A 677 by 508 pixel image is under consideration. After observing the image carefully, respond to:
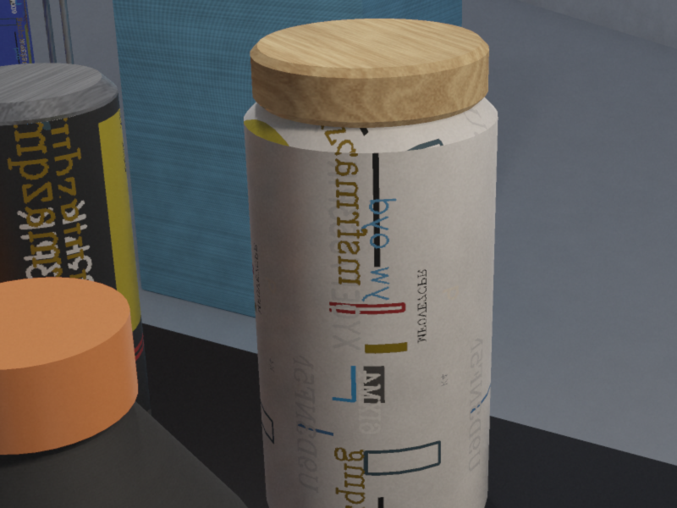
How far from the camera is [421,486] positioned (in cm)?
32.4

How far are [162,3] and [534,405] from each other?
2.824 ft

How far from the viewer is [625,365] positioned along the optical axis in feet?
5.928

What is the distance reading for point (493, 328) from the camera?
1.938m

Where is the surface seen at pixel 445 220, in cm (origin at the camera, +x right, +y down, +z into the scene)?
(2.7, -0.9, 29.6)

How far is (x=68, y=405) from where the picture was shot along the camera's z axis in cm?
15.7

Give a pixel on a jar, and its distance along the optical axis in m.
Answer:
(373, 262), 0.295 m

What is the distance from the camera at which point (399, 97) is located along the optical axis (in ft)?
0.925

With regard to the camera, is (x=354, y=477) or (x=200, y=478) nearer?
(x=200, y=478)

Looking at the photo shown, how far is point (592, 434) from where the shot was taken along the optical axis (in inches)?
63.92

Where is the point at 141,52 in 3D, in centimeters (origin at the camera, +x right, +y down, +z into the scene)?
(-32.6, -33.3, 191.9)

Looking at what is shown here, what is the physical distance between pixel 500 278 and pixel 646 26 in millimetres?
2067

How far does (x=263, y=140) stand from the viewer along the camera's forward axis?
0.297m

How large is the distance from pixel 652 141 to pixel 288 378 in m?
2.672

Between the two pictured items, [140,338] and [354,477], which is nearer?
[354,477]

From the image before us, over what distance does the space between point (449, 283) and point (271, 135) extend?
60mm

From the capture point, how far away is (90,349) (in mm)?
157

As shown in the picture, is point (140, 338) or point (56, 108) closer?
point (56, 108)
